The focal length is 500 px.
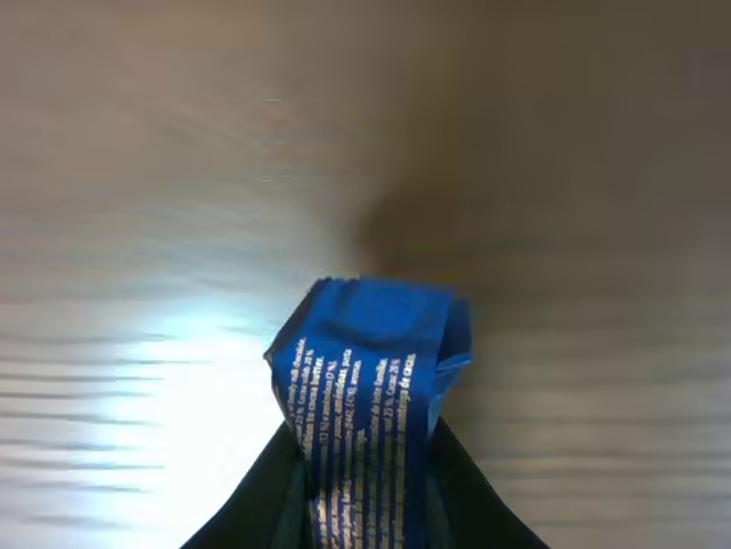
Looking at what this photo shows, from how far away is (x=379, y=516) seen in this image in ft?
0.19

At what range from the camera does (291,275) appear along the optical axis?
0.364ft

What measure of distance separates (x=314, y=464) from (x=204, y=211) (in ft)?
0.20

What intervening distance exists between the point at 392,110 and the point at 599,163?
0.04m

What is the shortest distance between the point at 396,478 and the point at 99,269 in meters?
0.09

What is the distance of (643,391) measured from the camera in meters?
0.11

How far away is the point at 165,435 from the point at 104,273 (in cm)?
4.3

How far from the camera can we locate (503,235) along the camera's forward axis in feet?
0.35

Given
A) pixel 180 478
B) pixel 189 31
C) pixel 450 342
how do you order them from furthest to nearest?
pixel 180 478
pixel 189 31
pixel 450 342

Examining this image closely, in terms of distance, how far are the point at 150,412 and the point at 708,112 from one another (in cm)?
14.0

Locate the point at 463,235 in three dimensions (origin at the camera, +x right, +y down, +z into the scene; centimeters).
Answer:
(2.1, -0.8, 10.6)

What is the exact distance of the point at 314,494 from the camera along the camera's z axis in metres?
0.07

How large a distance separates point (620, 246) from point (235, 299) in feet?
0.28

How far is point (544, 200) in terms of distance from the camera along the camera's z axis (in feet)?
0.34

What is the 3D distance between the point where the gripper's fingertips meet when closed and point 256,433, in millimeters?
37

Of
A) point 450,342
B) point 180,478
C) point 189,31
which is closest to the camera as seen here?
point 450,342

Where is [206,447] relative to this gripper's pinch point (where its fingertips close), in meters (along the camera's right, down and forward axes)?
(-0.038, 0.009, 0.029)

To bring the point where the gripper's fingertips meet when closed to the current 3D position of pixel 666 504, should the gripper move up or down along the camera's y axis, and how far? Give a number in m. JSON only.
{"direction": "down", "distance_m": 0.021}

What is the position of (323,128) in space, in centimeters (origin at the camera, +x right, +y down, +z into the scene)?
(-0.9, -3.0, 10.2)

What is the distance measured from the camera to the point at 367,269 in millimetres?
110

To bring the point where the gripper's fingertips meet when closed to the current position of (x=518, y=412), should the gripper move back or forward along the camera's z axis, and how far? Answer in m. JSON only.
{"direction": "forward", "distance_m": 0.021}

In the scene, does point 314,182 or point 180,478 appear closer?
point 314,182

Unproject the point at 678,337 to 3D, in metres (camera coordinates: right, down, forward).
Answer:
(0.069, 0.014, 0.110)

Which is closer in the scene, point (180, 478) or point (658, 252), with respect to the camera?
point (658, 252)

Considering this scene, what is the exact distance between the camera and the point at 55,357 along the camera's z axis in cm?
12.0

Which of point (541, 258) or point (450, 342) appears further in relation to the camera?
point (541, 258)

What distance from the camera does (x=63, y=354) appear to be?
11.9cm
